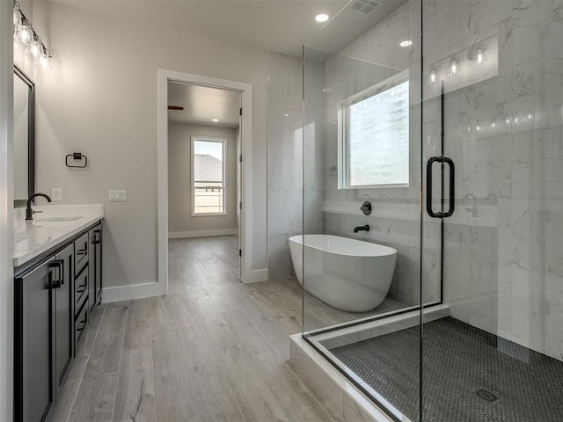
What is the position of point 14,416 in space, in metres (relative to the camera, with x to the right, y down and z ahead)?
(-0.88, 0.68, 0.98)

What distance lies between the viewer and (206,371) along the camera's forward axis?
1773 mm

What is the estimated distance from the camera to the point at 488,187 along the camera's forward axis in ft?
6.95

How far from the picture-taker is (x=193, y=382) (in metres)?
1.66

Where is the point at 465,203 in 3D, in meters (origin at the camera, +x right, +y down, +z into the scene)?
(1.41, -0.06, 2.26)

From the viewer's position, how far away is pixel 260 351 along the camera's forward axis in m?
2.01

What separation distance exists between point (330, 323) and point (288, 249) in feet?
6.04

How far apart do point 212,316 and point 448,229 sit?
211 centimetres

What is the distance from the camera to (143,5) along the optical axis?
279cm

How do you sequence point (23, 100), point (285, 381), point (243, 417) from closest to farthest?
point (243, 417), point (285, 381), point (23, 100)

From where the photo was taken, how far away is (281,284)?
3.56 m

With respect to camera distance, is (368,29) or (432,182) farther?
(368,29)

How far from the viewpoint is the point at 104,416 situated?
4.61ft

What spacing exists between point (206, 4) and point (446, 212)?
285 centimetres

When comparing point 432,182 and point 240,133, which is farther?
point 240,133

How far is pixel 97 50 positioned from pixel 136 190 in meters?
1.39

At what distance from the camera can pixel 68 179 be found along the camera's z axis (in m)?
2.79

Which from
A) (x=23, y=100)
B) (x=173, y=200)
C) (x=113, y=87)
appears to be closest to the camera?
(x=23, y=100)

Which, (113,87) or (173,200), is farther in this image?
(173,200)

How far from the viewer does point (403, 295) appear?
2201 millimetres

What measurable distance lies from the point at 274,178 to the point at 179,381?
8.24 ft

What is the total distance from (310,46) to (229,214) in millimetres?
5771

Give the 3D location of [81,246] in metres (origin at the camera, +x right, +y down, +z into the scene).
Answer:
(-1.29, 0.23, 1.91)
